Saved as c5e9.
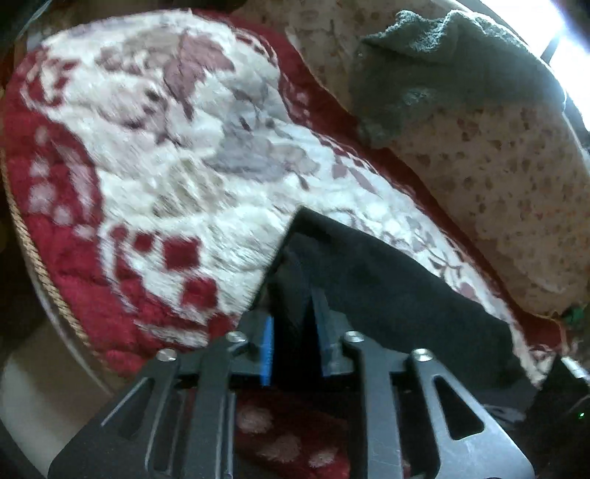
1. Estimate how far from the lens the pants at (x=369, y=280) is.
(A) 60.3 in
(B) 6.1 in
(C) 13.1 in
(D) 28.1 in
B
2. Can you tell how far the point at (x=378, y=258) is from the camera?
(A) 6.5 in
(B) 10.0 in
A
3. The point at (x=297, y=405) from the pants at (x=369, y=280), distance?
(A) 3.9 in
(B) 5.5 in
A
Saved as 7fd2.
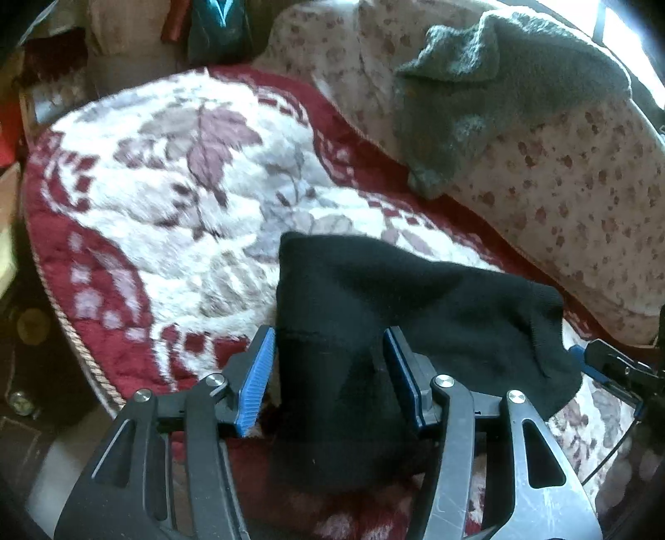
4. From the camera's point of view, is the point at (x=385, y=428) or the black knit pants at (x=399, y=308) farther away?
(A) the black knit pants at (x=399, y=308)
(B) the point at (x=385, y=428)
A
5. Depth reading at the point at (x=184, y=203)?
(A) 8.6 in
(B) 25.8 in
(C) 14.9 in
A
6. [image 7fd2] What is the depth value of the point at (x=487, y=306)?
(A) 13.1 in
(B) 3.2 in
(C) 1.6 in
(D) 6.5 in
D
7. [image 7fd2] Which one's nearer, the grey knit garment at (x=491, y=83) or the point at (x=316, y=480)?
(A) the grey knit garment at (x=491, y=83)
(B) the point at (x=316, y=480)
B
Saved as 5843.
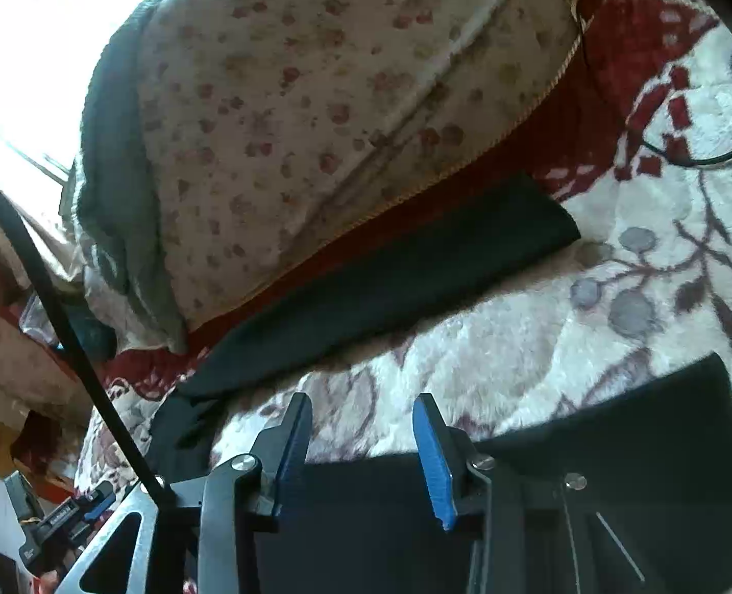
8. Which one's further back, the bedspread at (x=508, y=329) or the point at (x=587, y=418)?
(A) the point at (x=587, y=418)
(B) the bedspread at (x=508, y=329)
B
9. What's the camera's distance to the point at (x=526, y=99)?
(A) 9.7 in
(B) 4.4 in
A
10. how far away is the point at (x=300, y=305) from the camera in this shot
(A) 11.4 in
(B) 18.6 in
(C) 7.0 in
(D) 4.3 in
A
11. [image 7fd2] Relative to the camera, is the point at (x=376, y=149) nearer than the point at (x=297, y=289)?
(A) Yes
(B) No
B
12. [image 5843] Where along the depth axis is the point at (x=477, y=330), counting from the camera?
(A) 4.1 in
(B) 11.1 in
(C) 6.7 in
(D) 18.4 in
C
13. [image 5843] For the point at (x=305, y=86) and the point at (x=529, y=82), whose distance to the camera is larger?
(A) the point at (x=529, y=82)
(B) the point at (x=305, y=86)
B
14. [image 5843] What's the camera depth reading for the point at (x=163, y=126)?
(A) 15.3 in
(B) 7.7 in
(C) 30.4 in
A
